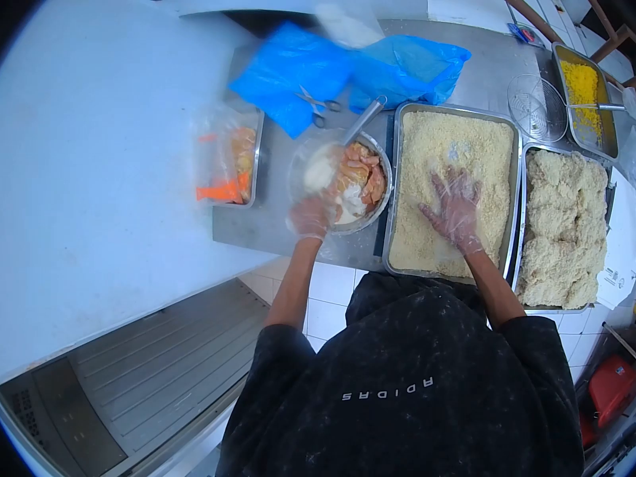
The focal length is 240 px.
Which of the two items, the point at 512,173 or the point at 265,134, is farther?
the point at 265,134

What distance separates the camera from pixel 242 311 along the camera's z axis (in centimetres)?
153.9

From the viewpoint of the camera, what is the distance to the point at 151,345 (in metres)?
0.938

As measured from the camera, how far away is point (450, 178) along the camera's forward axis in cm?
44.2

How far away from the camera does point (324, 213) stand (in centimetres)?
50.6

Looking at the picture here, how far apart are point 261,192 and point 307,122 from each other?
0.789 feet

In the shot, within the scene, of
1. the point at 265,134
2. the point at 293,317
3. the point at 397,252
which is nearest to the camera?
the point at 293,317

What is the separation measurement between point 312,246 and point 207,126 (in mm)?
486

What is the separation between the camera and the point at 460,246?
41.9 centimetres

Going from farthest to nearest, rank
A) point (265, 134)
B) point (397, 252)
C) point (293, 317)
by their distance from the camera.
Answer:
point (265, 134) → point (397, 252) → point (293, 317)

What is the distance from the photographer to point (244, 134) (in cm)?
63.7

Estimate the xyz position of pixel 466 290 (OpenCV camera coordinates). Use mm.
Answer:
(293, 102, 409)

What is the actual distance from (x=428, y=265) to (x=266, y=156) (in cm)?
52.6

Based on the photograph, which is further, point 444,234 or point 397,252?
point 397,252

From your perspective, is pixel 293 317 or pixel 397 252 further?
pixel 397 252

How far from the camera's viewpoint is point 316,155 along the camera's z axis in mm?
551

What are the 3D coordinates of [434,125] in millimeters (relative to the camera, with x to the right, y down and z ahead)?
(255, -253, 454)

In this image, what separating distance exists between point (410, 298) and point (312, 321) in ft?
4.507

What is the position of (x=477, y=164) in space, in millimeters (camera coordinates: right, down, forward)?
(342, -163, 427)

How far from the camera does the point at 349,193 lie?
20.61 inches

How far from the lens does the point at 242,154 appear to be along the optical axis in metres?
0.651

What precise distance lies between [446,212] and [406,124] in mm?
221

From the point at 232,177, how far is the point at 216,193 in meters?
0.079
